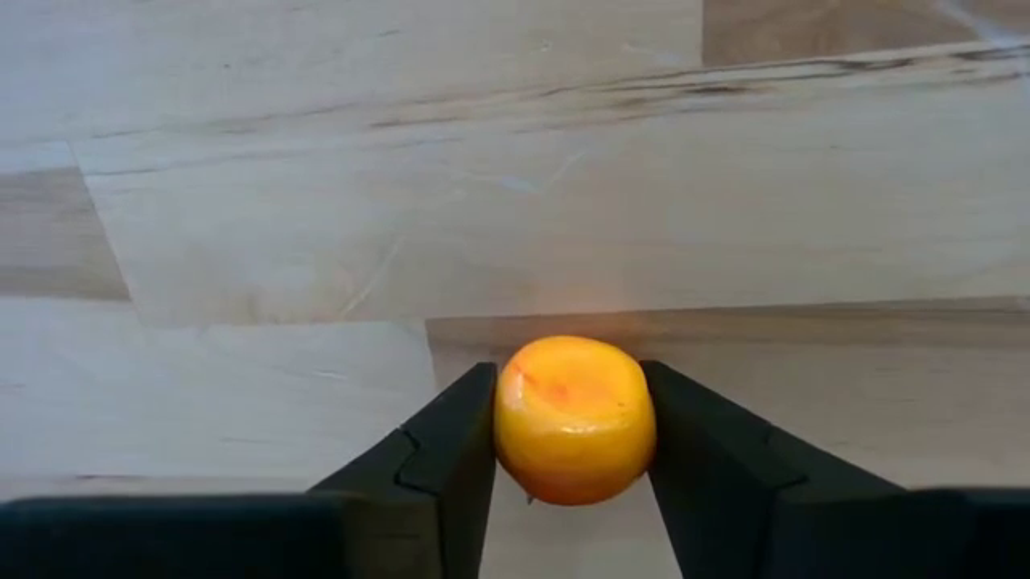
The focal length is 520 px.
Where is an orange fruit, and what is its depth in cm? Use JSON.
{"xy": [573, 410], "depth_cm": 8.6}
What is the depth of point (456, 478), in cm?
6.5
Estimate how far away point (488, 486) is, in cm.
9.1
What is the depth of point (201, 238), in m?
0.113
